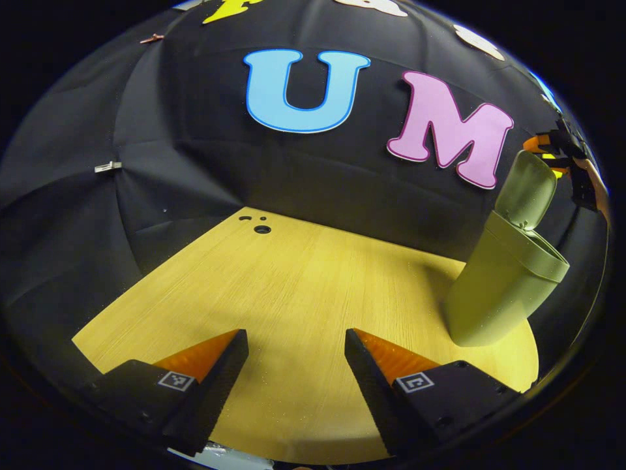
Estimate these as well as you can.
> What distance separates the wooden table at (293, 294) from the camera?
0.420 m.
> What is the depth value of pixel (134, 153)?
0.451 m.
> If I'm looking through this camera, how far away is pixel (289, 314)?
0.365 m.
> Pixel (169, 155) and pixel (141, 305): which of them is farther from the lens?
Pixel (169, 155).
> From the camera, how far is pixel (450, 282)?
0.539 m.
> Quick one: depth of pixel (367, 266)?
0.565 m.
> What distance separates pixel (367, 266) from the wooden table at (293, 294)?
0.245 m.
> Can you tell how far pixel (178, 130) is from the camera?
0.521 m.
